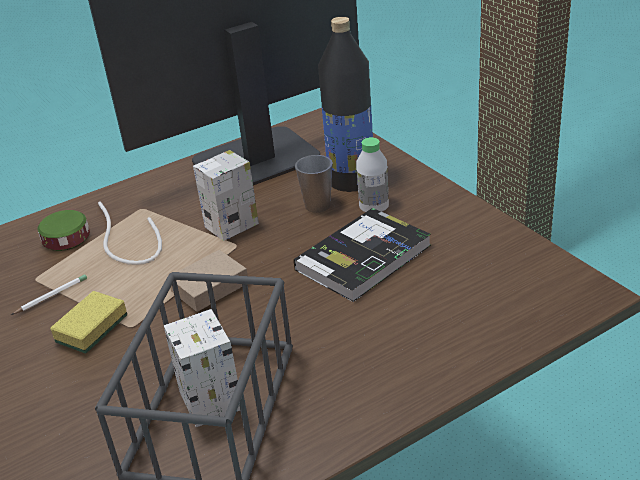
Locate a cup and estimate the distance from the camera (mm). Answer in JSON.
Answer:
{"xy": [315, 182], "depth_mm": 1499}

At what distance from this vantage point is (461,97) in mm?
3639

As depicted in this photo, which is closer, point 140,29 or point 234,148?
point 140,29

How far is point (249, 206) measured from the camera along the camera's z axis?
1.49 m

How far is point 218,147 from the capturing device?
5.751 ft

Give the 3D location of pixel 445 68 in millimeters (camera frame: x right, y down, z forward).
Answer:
(563, -769, 3887)

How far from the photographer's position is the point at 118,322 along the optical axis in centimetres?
132.9

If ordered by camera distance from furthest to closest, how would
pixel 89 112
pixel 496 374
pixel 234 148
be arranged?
1. pixel 89 112
2. pixel 234 148
3. pixel 496 374

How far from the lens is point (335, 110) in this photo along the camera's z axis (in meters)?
1.50

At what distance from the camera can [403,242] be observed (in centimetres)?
140.8

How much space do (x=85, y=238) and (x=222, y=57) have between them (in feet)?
1.33

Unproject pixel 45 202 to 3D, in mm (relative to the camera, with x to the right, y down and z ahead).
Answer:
(-1019, -139, 3219)

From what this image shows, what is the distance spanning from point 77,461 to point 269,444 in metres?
0.25

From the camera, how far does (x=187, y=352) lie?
108.3 cm

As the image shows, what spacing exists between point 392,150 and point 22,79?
118.22 inches

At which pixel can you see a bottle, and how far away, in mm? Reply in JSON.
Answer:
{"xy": [372, 177], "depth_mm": 1486}

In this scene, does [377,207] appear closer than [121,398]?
No

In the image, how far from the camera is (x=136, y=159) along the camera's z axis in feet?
11.26

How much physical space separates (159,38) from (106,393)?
70.3cm
